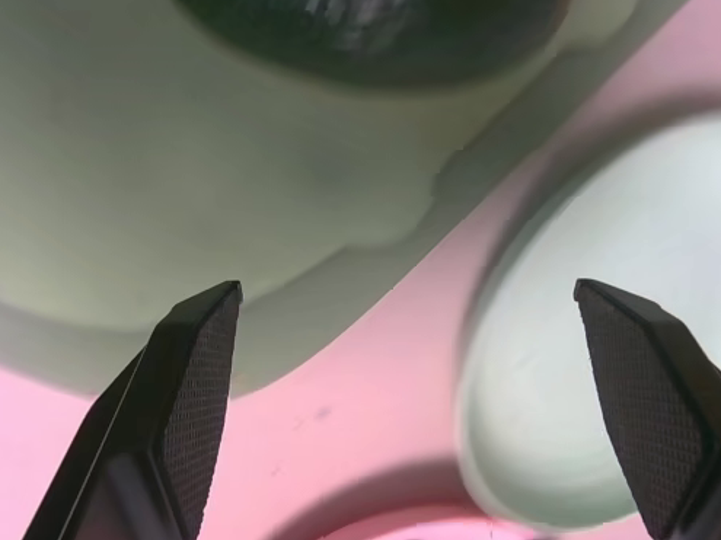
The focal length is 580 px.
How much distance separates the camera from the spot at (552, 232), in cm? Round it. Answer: Depth: 21 cm.
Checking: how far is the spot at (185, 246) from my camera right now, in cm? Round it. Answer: Estimated at 17 cm.
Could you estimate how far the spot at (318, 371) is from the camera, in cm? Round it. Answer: About 20 cm.
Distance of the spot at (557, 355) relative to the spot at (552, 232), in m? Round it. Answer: 0.06 m
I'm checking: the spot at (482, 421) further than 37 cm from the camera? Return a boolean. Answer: false
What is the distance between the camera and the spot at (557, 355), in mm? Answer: About 231 mm.
